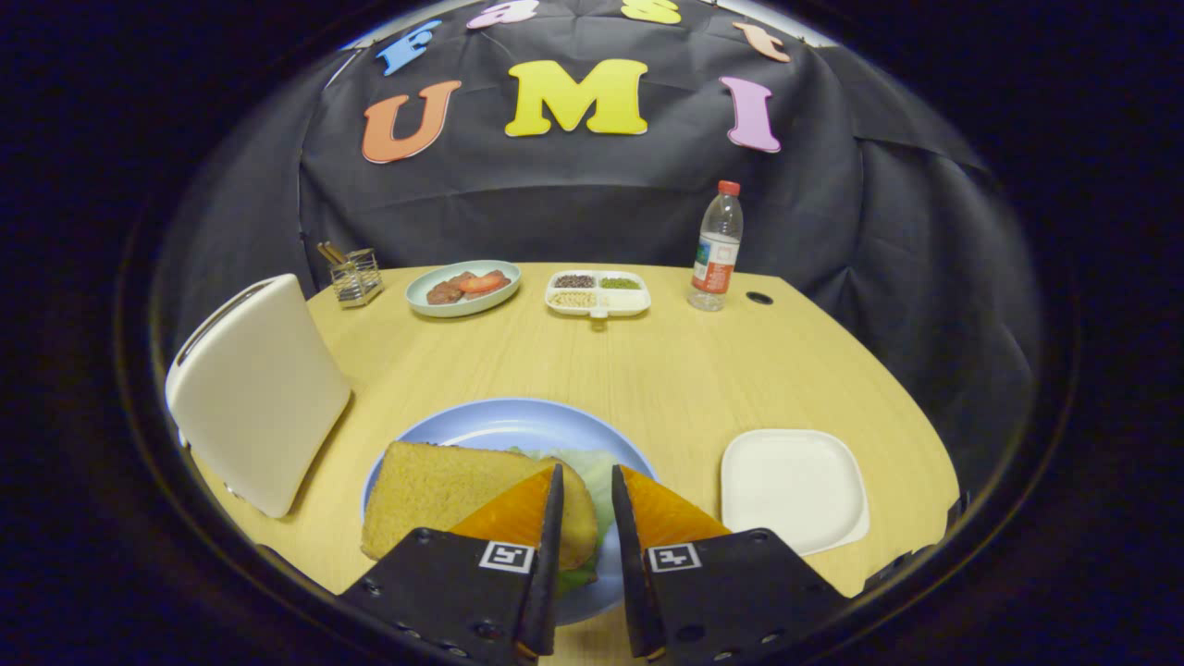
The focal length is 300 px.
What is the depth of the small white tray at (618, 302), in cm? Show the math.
Actual size ≈ 16.8 cm
Edge pixels: (544, 294), (649, 294)
Size in pixels = 649 − 544 = 105 px
Depth = focal length × actual size ÷ size in pixels = 300 × 16.8 ÷ 105 = 48.0 cm
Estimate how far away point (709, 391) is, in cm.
29.2
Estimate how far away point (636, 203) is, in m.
0.67
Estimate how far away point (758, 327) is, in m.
0.43
